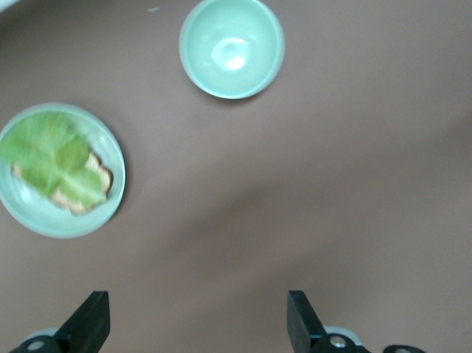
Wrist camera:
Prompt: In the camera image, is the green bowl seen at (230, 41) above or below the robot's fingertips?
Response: above

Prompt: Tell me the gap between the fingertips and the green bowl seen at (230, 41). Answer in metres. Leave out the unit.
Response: 0.393

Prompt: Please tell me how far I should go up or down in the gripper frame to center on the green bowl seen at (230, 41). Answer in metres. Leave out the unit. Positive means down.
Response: -0.240

